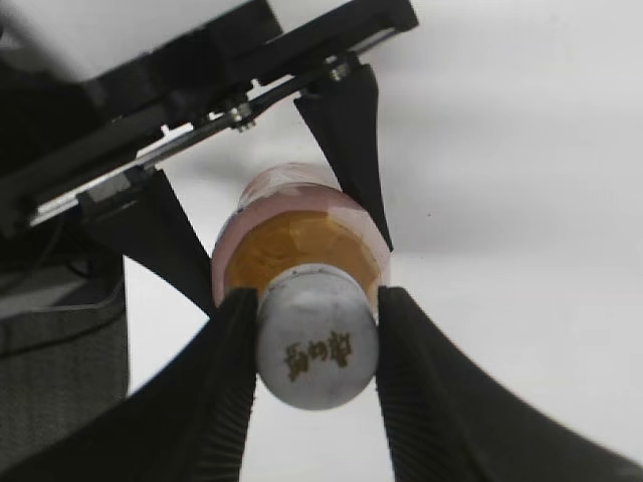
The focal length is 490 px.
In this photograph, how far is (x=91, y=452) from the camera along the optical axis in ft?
0.199

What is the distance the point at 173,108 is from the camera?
0.436ft

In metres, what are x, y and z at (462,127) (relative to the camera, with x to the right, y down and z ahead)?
(0.090, -0.062, 0.321)

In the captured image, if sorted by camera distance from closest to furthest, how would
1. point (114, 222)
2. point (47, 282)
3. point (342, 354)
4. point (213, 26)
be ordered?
point (342, 354) → point (213, 26) → point (114, 222) → point (47, 282)

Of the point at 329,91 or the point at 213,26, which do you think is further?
the point at 329,91

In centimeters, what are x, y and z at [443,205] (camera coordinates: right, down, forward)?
(8.0, -1.2, 32.8)

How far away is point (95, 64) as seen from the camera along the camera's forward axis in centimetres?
8.5

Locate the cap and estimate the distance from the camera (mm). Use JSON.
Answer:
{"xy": [316, 346], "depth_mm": 105}

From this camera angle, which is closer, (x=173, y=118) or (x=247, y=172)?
(x=173, y=118)

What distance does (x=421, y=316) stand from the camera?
100mm

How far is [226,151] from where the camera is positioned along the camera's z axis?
311mm

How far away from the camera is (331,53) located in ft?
0.536

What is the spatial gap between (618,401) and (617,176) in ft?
0.534

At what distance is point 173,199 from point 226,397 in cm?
11.3

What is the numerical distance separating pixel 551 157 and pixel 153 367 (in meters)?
0.297

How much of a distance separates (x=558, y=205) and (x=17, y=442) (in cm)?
129.8

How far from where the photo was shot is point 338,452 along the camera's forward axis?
0.348m

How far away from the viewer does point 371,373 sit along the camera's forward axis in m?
0.109
